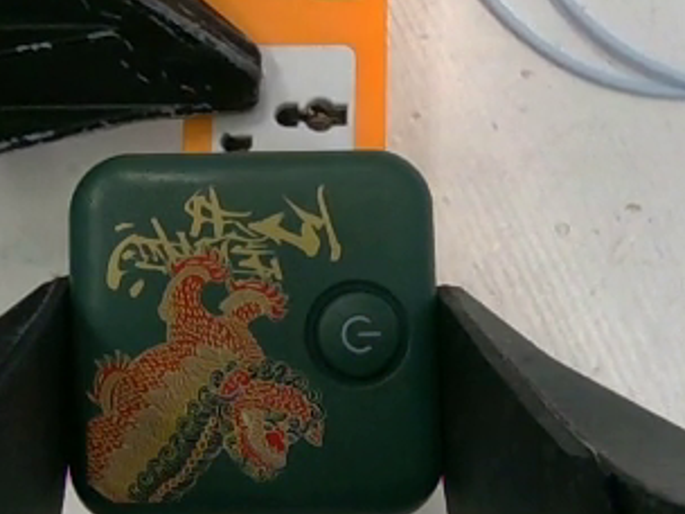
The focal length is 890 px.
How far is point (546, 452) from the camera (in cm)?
8.8
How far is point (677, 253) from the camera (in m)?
0.23
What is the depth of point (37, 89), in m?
0.19
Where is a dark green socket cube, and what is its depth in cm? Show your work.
Position in the image: (255, 384)
Opposite edges: (76, 342), (432, 333)
Size in pixels = sqrt((432 - 76)^2 + (342 - 333)^2) = 356 px
Physical size ≈ 5.3 cm
Depth = focal length * physical size / size in pixels = 890 * 5.3 / 356 = 13.2 cm
